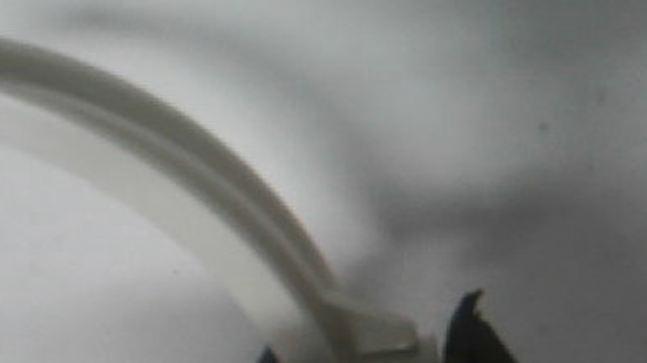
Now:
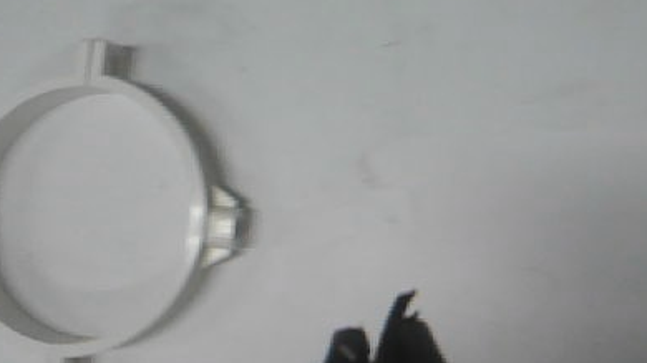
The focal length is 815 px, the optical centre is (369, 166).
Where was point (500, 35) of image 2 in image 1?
out of view
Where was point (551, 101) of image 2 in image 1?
out of view
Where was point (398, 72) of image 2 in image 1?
out of view
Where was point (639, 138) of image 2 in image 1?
out of view
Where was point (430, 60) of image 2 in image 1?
out of view
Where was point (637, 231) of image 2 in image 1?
out of view
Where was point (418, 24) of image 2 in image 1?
out of view
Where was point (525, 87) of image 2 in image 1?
out of view
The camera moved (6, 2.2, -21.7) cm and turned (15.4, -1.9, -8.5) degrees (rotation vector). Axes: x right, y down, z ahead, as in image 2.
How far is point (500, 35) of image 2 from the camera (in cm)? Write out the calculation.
Same point in image 1: out of view, so can't triangulate
Estimated depth ≈ 34.0 cm
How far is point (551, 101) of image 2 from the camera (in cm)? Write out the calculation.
Same point in image 1: out of view, so can't triangulate
Estimated depth ≈ 33.5 cm
